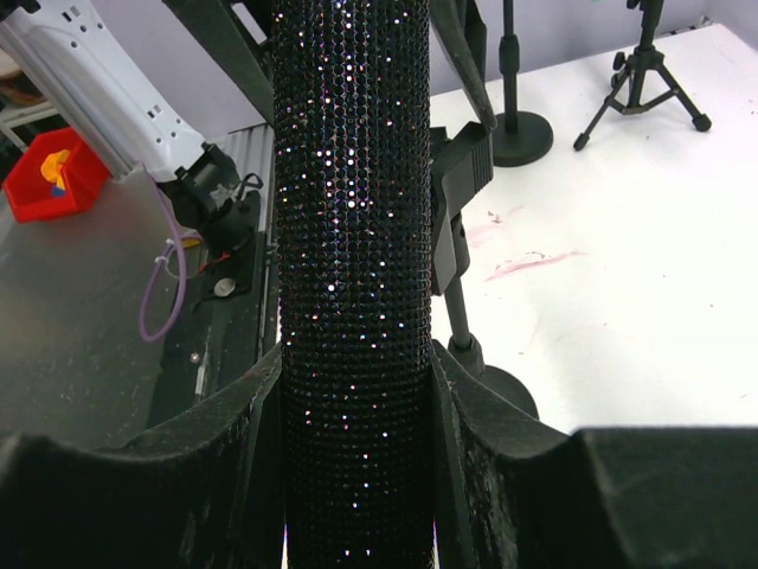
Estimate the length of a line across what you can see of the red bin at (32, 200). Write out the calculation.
Actual size ≈ 16.6 cm
Edge pixels: (14, 215), (89, 148)
Apparent size = √((89 − 14)² + (215 − 148)²) = 101 px
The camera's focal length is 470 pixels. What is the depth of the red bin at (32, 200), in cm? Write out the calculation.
Depth = focal length × actual size ÷ apparent size = 470 × 16.6 ÷ 101 = 77.2 cm
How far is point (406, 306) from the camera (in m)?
0.104
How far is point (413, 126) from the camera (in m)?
0.103
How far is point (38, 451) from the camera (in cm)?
3.8
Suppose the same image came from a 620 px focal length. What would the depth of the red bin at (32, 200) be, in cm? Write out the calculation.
Depth = focal length × actual size ÷ apparent size = 620 × 16.6 ÷ 101 = 101.9 cm
